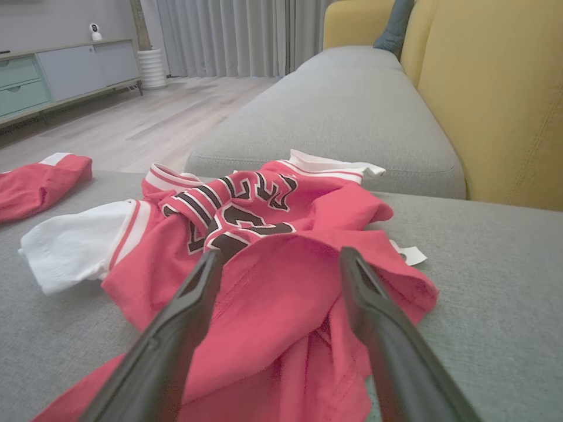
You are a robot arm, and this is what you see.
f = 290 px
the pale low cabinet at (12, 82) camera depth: 178.7 cm
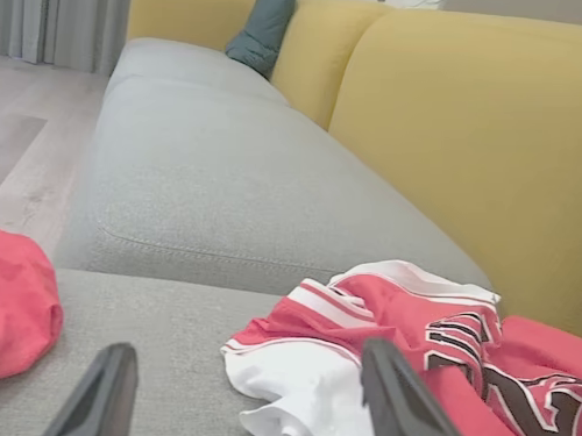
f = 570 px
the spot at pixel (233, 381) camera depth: 31.6 cm
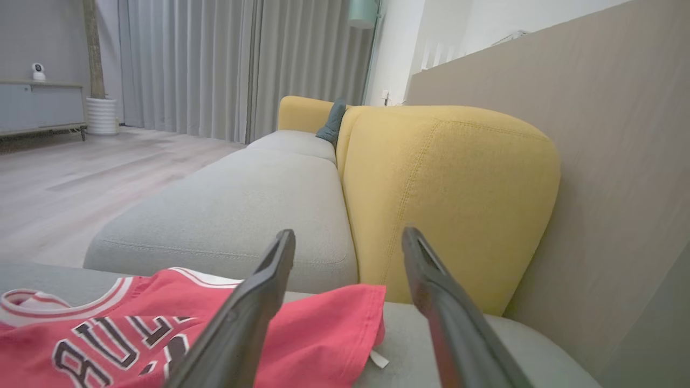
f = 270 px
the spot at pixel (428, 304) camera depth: 8.0 cm
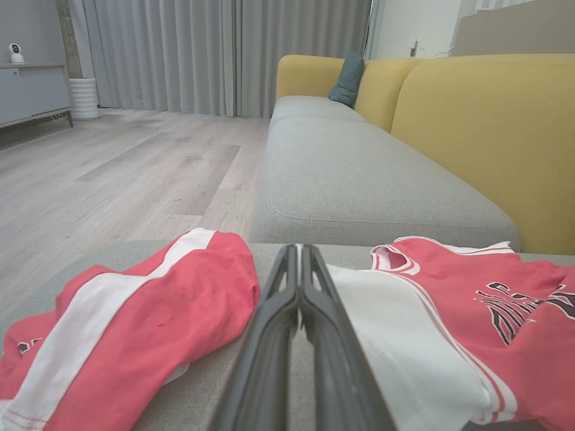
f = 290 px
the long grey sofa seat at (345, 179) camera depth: 66.0 cm
